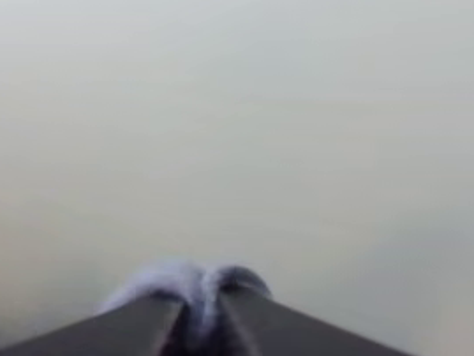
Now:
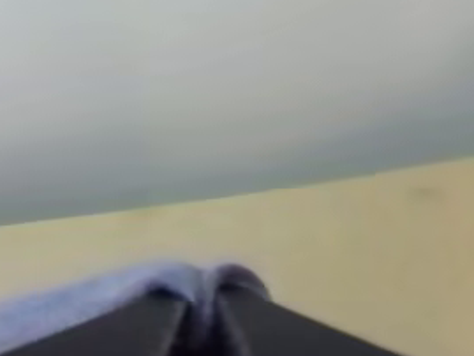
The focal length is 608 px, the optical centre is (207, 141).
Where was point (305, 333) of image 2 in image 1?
on the gripper
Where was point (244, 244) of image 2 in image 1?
out of view
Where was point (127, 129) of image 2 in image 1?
out of view
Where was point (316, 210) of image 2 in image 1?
out of view
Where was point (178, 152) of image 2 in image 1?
out of view
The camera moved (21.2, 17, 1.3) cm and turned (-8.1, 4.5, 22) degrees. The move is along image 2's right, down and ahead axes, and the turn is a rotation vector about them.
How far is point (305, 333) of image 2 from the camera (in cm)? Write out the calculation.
Same point in image 1: it moves with the camera, so can't triangulate
Depth by eye ≈ 6.9 cm
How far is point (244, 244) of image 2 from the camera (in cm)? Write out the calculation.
Same point in image 1: out of view, so can't triangulate
Depth by eye ≈ 55.3 cm
